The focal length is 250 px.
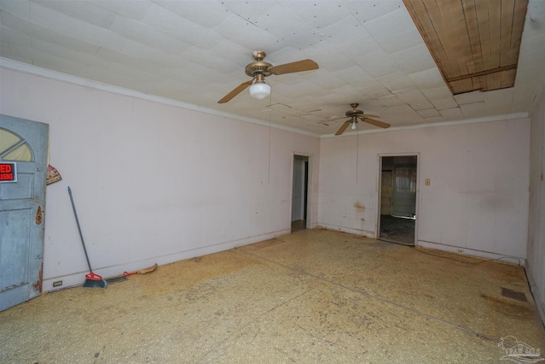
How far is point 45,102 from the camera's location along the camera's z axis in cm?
288

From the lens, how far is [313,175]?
6752mm

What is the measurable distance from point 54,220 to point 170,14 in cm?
273

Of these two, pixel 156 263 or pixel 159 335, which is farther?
pixel 156 263

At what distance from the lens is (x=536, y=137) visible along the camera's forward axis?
3569mm

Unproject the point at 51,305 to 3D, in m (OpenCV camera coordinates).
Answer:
(-2.35, 1.31, 2.64)

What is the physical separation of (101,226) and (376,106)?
4.41 m

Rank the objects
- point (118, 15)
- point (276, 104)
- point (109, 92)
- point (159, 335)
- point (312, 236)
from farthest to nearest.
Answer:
point (312, 236)
point (276, 104)
point (109, 92)
point (159, 335)
point (118, 15)

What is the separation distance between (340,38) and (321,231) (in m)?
5.11

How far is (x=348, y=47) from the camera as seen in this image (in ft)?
7.38

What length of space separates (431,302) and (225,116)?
4190 millimetres

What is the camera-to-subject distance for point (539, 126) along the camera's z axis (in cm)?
328

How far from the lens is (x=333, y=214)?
21.8 ft

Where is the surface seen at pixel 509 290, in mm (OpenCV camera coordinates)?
(3095, 1420, 3231)

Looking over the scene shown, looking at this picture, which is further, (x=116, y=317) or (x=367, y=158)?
(x=367, y=158)

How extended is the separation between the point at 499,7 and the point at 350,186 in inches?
191

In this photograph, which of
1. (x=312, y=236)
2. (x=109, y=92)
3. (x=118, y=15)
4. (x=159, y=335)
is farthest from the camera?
(x=312, y=236)

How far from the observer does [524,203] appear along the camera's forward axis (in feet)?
13.8

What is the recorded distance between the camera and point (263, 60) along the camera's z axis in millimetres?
2490

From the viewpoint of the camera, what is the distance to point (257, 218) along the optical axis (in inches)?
211

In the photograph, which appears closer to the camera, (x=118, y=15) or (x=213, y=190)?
(x=118, y=15)

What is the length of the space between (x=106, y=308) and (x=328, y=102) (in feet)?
12.7

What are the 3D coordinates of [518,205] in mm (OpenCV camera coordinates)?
(4227, 402, 4247)
